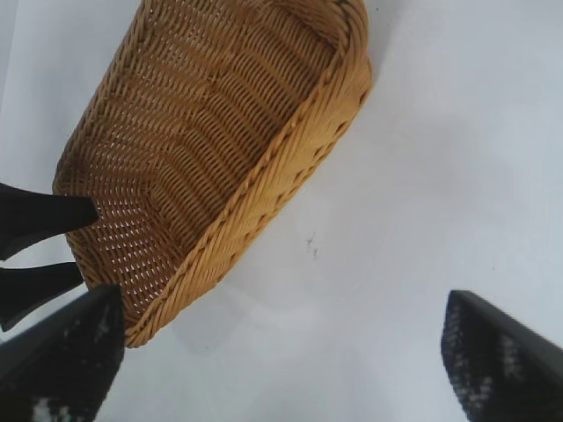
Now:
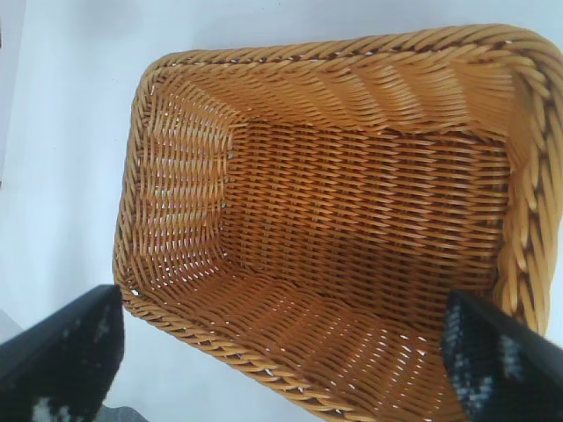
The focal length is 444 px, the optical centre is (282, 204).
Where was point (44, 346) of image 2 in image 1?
on the gripper
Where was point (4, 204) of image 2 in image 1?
out of view
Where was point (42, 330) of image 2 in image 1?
on the gripper
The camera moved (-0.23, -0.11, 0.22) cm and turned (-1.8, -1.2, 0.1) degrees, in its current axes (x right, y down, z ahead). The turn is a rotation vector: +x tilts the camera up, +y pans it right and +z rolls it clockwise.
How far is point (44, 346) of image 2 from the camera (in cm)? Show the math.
Same point in image 1: it moves with the camera, so can't triangulate
Depth by eye ≈ 8.4 cm
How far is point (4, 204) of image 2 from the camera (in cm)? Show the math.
Same point in image 1: out of view, so can't triangulate
Depth by eye ≈ 64.6 cm
